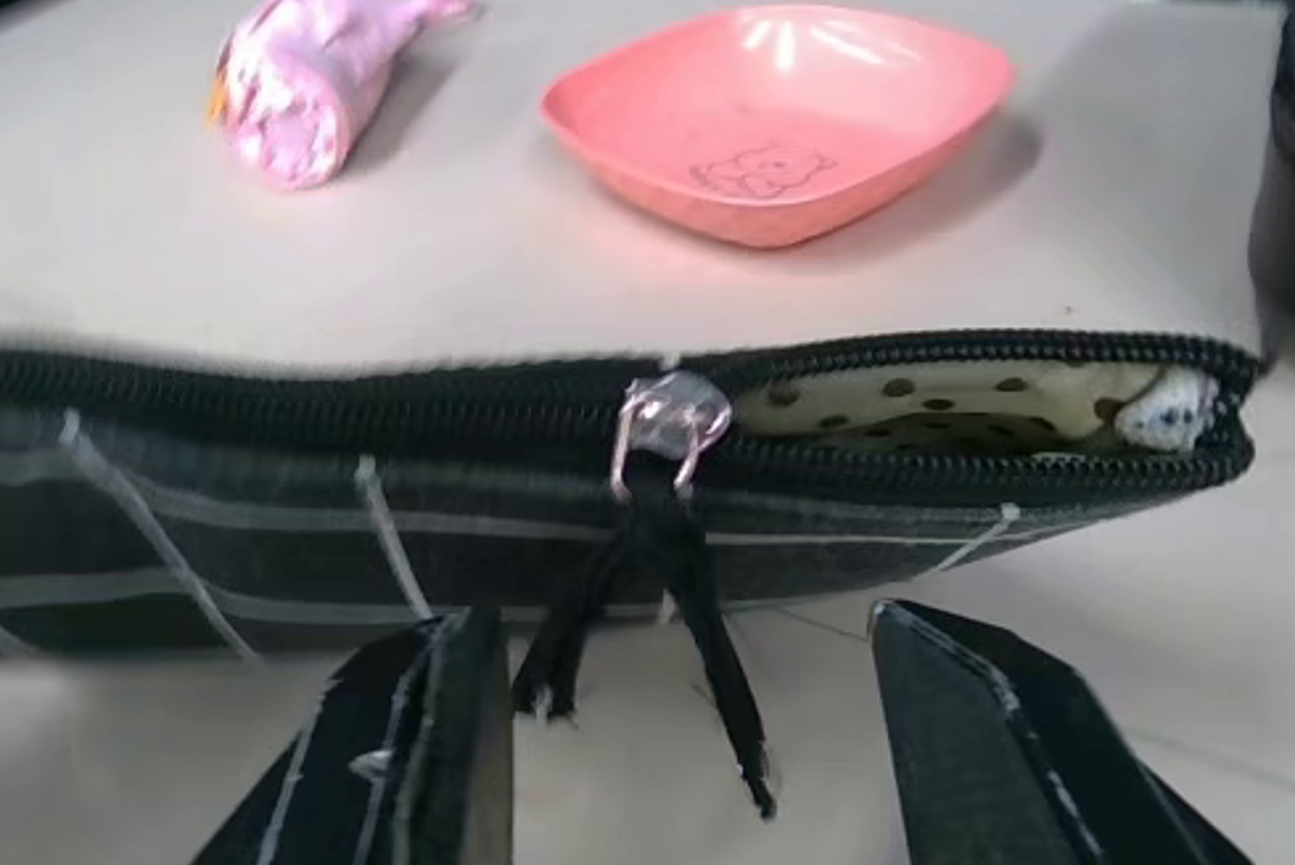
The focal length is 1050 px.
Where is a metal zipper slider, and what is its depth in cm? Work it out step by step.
Position in the image: (675, 416)
Edges: (616, 429), (713, 446)
Size in the image = √((713 − 616)² + (446 − 429)²) = 98 px
Physical size ≈ 1.0 cm
Depth = focal length × physical size ÷ size in the image = 1050 × 1.0 ÷ 98 = 10.7 cm
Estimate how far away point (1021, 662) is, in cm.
8.1
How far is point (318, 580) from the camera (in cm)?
14.2
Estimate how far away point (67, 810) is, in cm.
21.4
